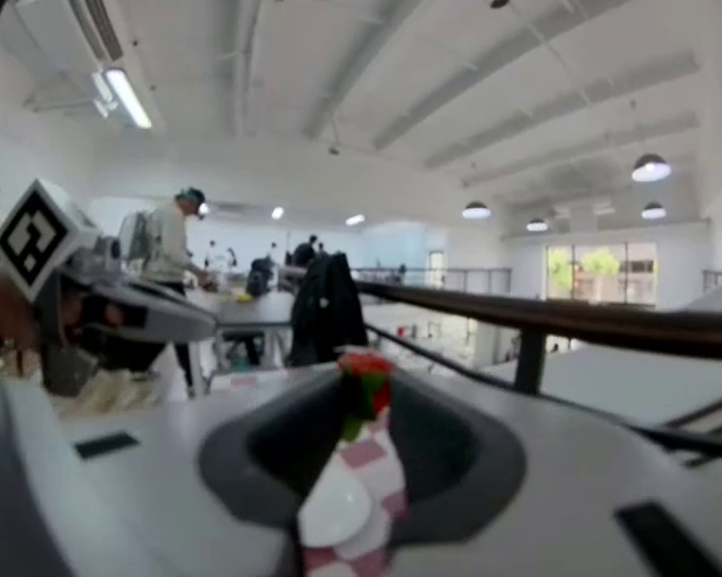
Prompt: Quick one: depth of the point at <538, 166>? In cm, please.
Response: 377.2 cm

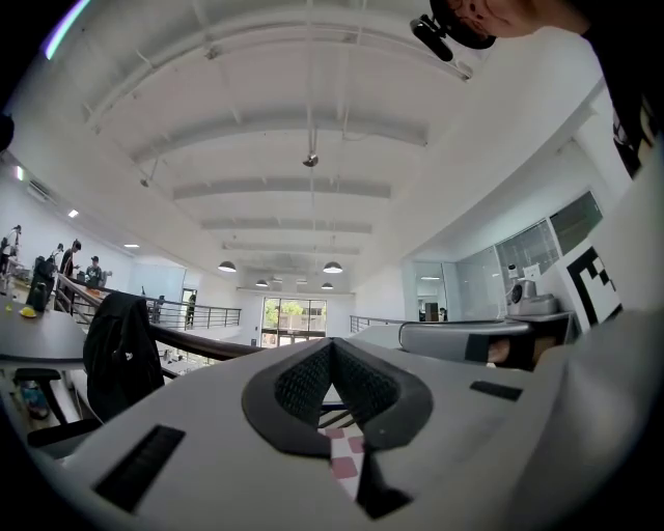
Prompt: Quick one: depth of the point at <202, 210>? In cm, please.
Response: 350.1 cm

